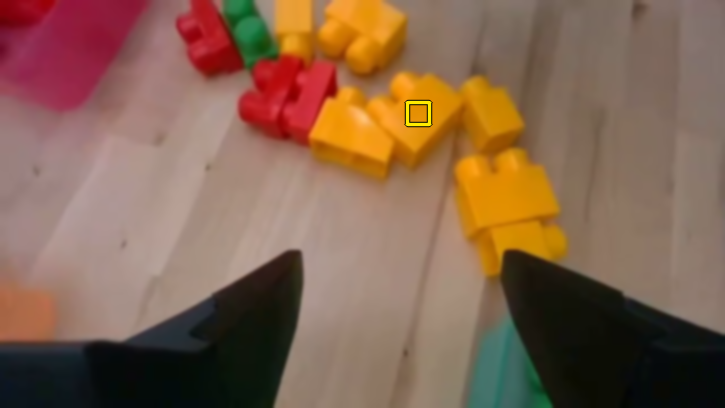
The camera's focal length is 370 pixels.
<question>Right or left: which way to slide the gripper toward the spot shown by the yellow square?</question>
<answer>right</answer>
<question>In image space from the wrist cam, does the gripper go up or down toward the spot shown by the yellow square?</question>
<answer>up</answer>
